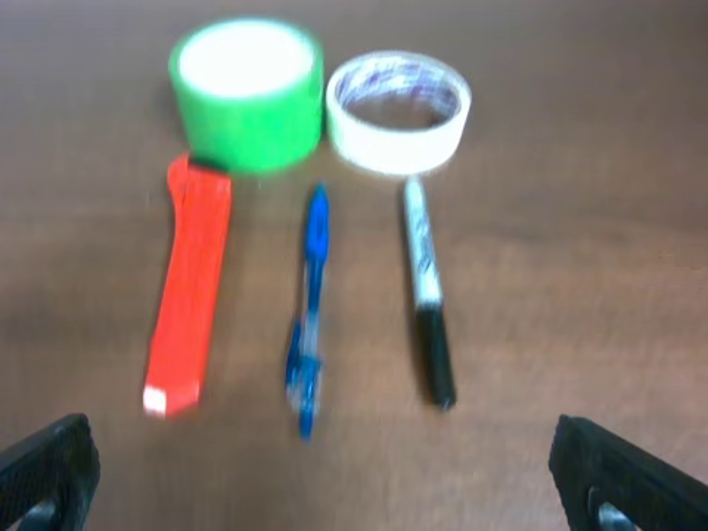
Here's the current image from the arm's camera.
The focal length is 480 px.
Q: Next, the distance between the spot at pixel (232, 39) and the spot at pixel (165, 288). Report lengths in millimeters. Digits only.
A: 174
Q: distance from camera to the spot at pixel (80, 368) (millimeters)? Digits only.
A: 209
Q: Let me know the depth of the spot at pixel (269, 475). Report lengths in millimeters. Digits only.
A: 188
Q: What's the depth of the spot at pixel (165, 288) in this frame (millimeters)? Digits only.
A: 225
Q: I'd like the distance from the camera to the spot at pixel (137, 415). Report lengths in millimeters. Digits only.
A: 198
